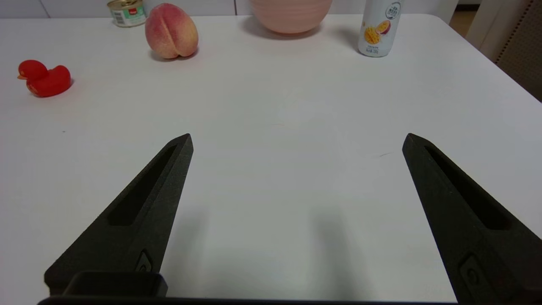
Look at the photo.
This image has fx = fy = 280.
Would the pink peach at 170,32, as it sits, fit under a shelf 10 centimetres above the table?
yep

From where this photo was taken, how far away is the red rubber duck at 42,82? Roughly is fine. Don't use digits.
thirty-five centimetres

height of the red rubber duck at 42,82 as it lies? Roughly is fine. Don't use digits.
four centimetres

